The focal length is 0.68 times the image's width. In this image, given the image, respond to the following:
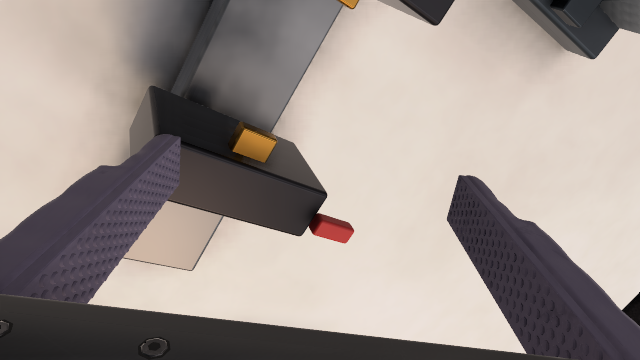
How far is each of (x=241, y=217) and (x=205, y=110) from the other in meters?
0.076

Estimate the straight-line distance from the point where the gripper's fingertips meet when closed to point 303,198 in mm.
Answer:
63

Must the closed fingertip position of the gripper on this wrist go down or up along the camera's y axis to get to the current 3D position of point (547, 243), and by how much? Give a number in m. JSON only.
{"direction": "down", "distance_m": 0.022}

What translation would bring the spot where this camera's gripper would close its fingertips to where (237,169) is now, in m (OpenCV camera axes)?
(-0.045, -0.005, 0.034)

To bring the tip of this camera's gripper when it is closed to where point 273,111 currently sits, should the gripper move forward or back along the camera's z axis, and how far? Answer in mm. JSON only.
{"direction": "forward", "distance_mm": 105}

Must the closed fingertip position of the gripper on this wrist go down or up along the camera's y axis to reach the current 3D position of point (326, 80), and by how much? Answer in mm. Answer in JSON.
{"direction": "up", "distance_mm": 79}

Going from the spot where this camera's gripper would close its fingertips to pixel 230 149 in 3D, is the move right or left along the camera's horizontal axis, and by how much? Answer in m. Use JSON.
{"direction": "left", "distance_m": 0.050}

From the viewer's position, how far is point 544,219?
0.560 metres

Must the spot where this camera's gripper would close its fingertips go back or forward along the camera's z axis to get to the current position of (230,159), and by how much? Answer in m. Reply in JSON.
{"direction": "forward", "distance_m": 0.032}

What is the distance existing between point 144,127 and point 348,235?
137 millimetres

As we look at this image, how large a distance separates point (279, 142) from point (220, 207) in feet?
0.256

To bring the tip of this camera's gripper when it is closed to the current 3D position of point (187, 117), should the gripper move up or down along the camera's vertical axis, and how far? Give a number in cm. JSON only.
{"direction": "up", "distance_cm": 3.6}

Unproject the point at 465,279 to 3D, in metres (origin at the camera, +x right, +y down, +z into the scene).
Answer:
(0.187, 0.128, 0.569)

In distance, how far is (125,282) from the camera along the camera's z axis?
0.385 meters

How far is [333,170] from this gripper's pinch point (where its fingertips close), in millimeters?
193

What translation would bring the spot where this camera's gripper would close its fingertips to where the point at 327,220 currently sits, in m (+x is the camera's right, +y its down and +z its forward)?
(0.005, 0.025, 0.063)

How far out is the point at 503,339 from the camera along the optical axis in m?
0.695

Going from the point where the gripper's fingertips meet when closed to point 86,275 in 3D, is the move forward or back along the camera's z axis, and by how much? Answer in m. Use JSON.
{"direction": "back", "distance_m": 0.086}

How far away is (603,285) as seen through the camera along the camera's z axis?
0.719 metres

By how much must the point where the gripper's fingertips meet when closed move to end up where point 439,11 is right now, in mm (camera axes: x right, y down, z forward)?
(64, -89, 27)
